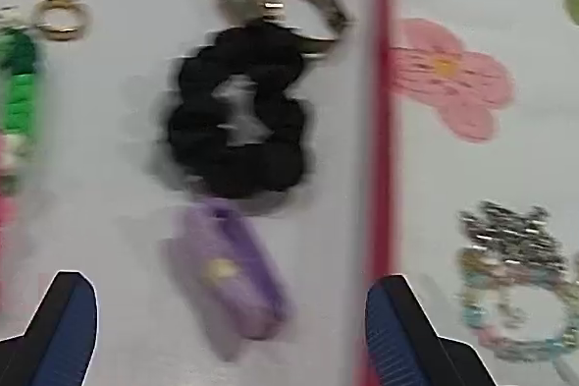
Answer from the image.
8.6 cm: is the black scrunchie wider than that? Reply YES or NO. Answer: NO
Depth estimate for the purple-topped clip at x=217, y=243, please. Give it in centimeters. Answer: 19.3 cm
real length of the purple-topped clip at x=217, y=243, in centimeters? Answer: 5.1 cm
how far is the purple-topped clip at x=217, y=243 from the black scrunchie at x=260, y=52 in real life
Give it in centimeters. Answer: 8.8 cm
